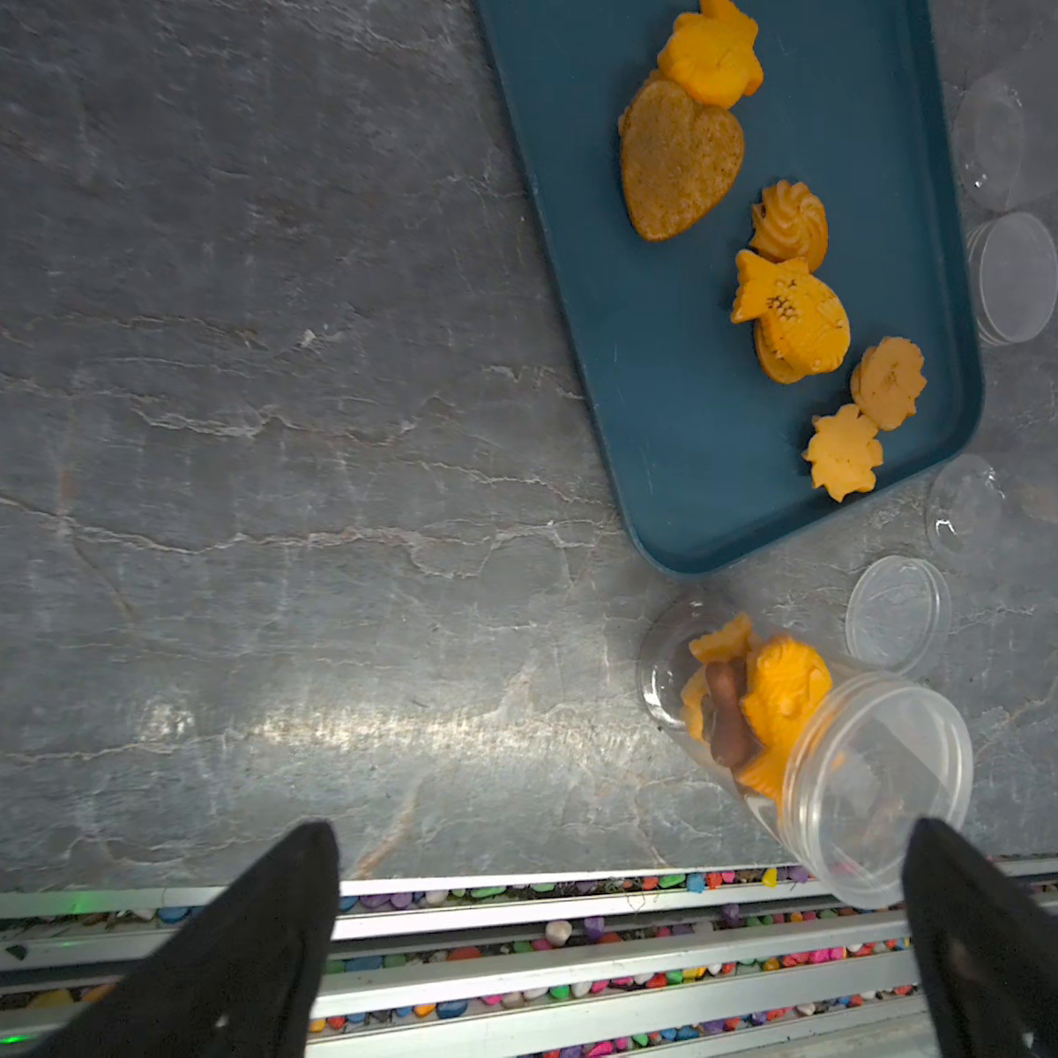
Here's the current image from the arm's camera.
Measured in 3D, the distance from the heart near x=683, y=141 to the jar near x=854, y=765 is 21.4 cm.
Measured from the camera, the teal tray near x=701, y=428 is 26.9 cm away.
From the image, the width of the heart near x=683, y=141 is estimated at 4.5 cm.
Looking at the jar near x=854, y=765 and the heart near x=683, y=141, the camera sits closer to the jar.
